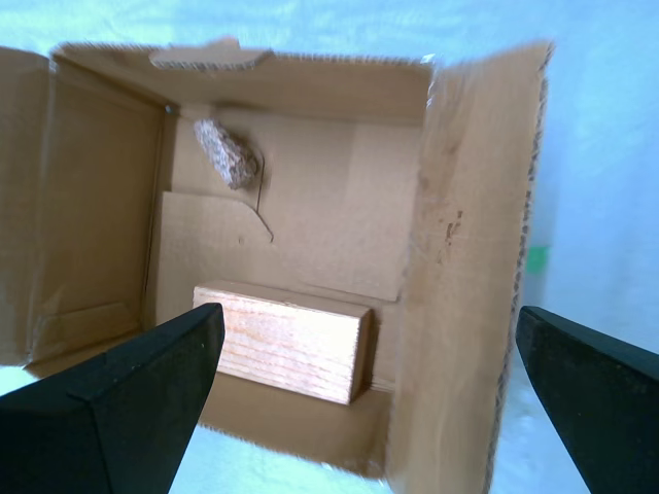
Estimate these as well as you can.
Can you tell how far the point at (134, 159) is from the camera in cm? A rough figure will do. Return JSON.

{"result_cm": 31}

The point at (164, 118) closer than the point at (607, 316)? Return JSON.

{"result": false}

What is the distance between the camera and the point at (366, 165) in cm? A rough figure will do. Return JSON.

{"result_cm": 29}

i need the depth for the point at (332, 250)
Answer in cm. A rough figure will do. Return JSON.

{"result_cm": 30}

